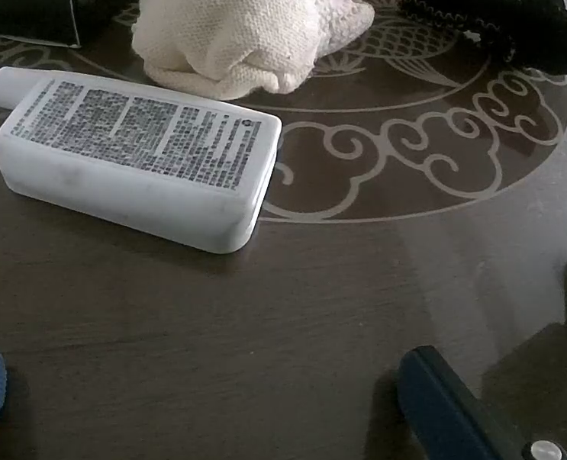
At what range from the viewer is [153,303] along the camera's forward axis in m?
0.126

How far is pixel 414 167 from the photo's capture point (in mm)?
170

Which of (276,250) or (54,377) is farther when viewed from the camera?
(276,250)

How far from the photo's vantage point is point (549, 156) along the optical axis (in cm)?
18.9

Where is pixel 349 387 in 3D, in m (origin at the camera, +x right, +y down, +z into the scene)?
(0.019, 0.042, 0.121)

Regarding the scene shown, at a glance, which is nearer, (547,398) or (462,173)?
(547,398)

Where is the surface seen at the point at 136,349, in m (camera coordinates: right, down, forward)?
(-0.038, 0.032, 0.117)

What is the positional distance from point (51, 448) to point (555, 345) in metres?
0.156

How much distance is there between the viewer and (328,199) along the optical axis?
0.155 m

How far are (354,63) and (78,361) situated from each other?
0.547 ft

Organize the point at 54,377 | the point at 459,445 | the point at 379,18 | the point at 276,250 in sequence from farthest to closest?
the point at 379,18
the point at 276,250
the point at 54,377
the point at 459,445

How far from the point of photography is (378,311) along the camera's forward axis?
0.135 m

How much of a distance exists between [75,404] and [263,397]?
49mm

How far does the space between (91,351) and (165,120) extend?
0.246ft

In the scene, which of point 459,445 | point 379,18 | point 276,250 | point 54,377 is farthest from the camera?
point 379,18

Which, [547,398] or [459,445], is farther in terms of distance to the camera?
[547,398]

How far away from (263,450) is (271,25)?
0.127 meters

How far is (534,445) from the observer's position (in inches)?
2.95

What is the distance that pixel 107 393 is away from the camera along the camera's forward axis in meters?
0.109

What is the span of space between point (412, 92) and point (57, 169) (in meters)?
0.148

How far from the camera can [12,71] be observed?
151mm

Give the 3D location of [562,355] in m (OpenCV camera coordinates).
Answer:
(0.097, 0.042, 0.136)

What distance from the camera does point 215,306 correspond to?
0.129 meters
